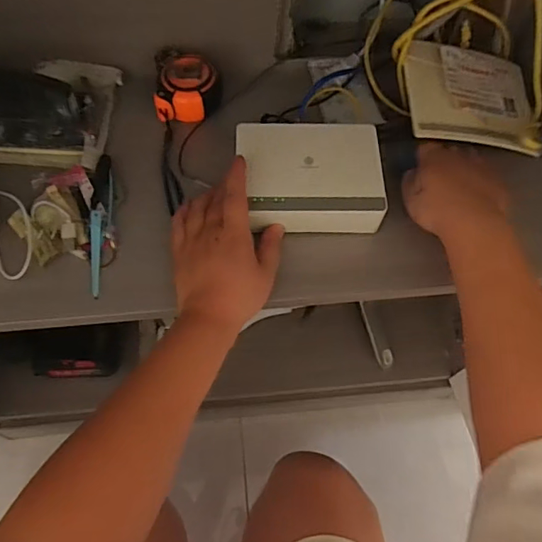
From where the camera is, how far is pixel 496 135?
483 millimetres

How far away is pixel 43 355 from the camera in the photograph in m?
0.72

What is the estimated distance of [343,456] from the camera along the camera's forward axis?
86.1 cm

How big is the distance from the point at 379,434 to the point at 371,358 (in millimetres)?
140

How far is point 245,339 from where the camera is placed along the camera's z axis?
0.82 meters

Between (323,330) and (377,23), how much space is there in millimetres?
470

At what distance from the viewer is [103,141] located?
514mm

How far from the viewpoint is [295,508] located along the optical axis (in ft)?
1.92

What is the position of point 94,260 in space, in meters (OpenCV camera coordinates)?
(-0.168, -0.010, 0.462)

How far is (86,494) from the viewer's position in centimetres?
29.4

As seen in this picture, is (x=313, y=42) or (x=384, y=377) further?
(x=384, y=377)

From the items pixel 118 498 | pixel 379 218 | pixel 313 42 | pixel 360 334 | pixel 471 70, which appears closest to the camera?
pixel 118 498

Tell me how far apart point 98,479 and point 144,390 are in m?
0.07

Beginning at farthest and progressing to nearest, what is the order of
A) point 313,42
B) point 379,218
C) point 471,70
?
point 313,42 → point 471,70 → point 379,218

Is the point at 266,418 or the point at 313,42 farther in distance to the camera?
the point at 266,418

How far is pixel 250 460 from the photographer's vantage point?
85.0 centimetres

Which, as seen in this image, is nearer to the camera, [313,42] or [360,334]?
[313,42]

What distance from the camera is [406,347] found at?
804mm

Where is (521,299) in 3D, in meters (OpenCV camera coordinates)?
(0.173, 0.020, 0.344)

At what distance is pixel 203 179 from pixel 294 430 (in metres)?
0.53

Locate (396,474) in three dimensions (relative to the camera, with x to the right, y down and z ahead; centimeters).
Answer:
(21.7, 35.3, 84.2)

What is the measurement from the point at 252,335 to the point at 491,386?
51.0 centimetres

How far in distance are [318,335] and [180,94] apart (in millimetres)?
468
